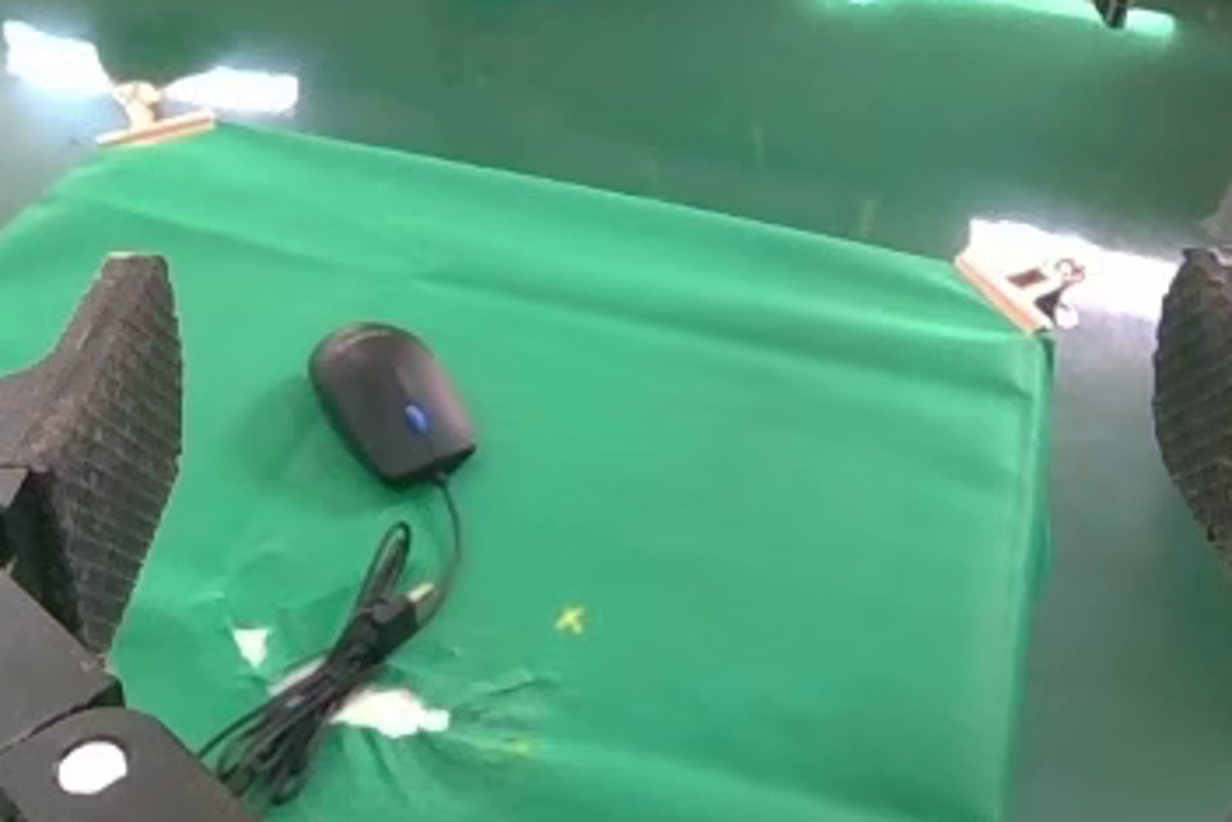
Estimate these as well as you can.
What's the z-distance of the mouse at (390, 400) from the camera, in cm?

70.9 centimeters

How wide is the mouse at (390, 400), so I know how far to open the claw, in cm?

5.7 centimeters

